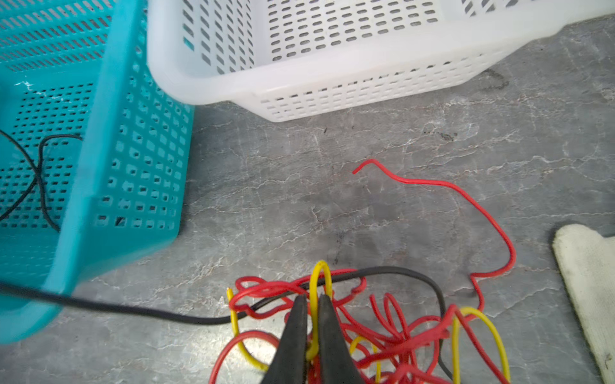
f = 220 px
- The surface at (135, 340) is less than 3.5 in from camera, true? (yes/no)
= no
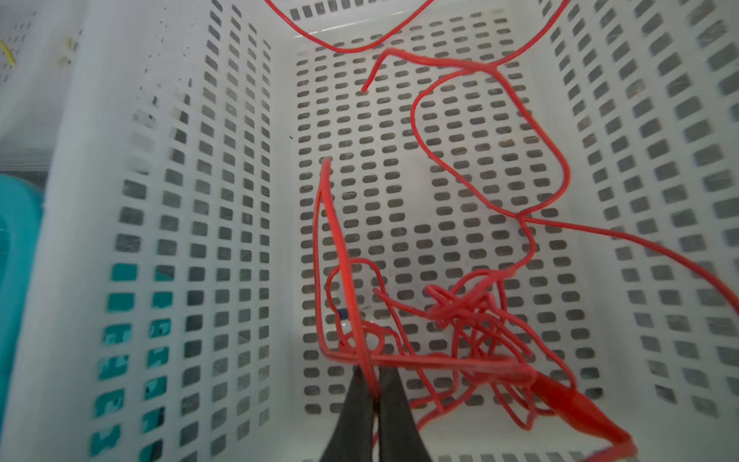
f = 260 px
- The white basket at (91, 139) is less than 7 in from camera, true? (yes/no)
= yes
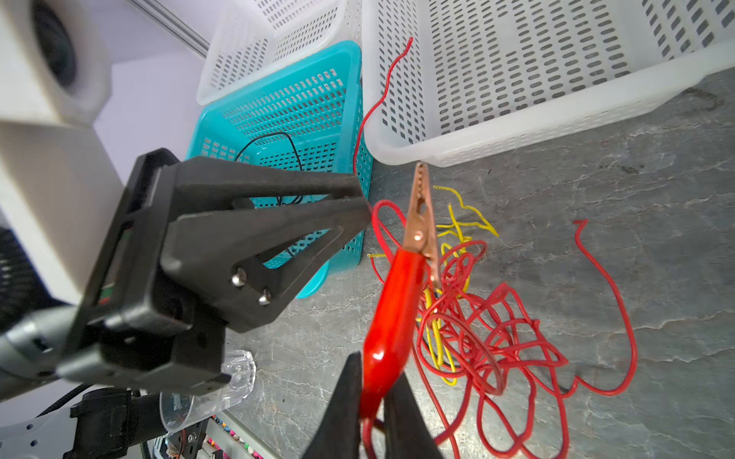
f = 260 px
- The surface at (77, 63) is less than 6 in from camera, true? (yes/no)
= yes
